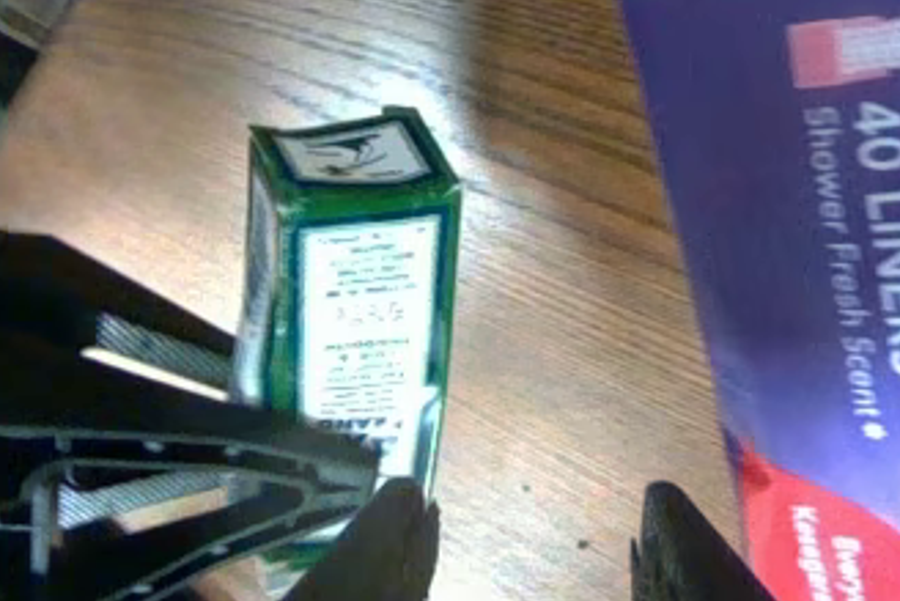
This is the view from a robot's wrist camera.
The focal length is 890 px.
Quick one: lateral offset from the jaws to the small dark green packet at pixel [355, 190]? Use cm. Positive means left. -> 3.0
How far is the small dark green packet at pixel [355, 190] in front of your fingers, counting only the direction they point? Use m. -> 0.067
